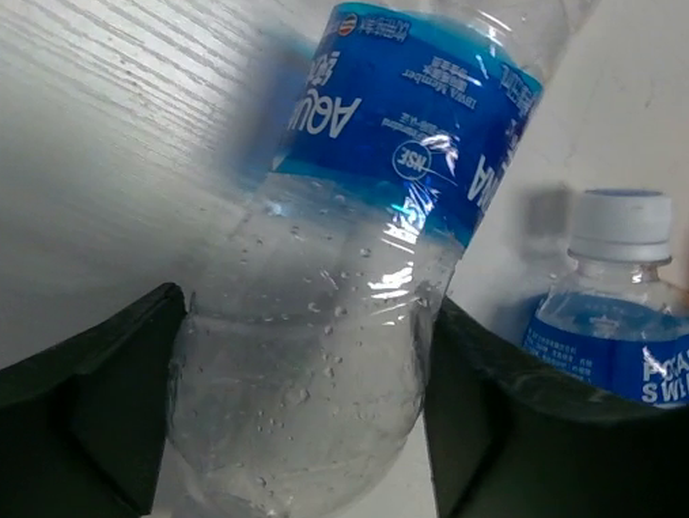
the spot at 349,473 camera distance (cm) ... 12.0
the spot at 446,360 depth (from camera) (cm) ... 10.9
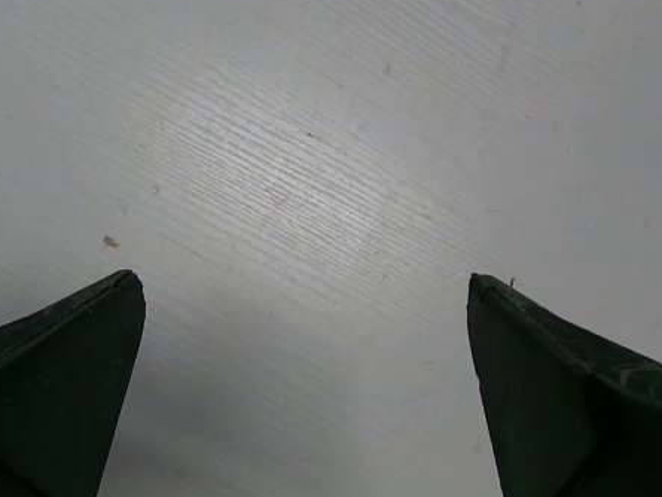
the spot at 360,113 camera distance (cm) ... 28.0
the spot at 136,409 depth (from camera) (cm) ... 25.2
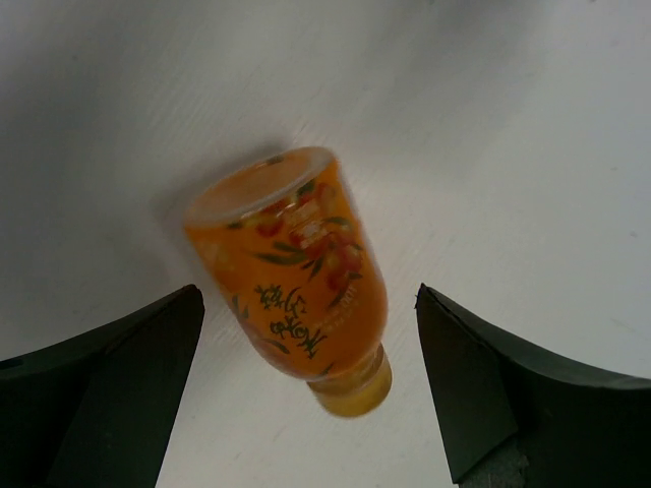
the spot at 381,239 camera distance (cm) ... 21.5
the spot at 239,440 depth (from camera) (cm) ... 21.6
